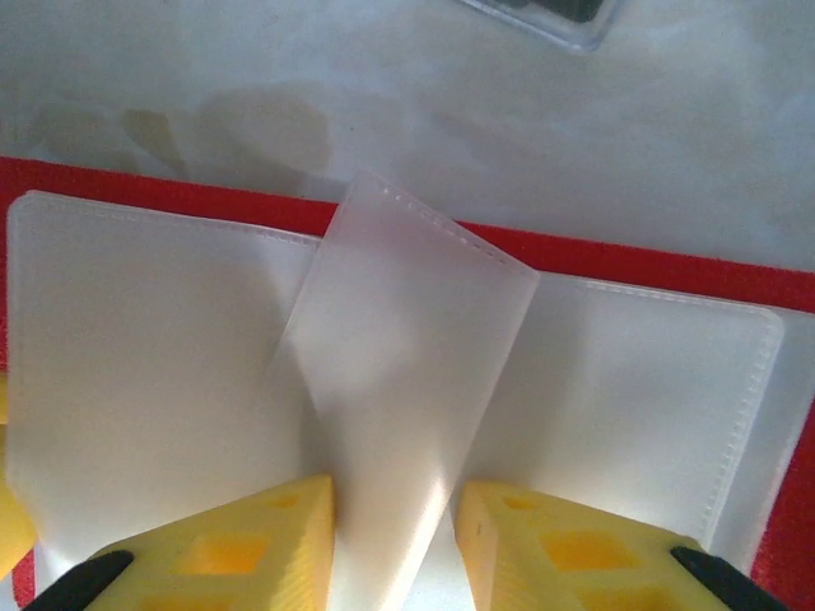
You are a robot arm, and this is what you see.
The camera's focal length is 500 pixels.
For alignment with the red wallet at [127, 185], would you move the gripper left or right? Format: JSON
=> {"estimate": "left"}
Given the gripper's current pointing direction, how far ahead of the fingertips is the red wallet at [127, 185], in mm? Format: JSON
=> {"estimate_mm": 23}
